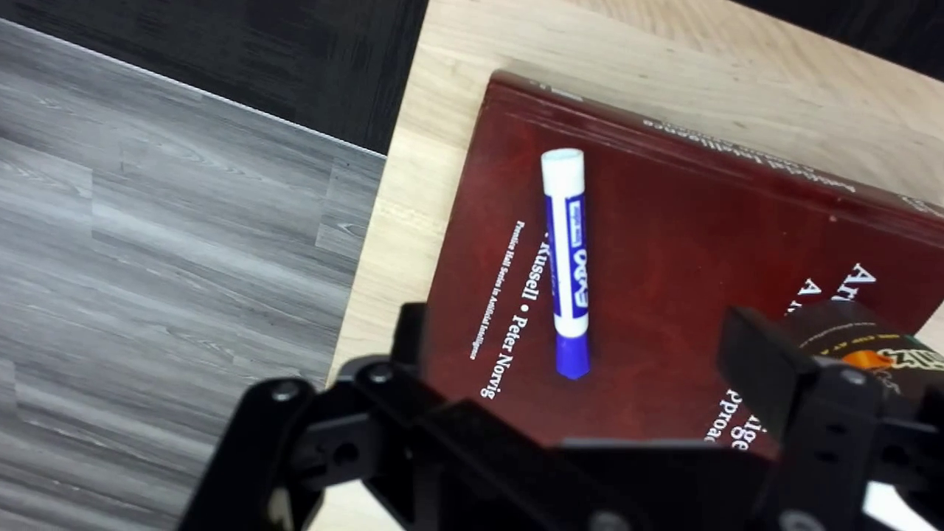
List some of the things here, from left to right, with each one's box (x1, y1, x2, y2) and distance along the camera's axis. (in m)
- dark red book: [422, 72, 944, 453], 0.260 m
- blue and white marker: [541, 148, 589, 379], 0.240 m

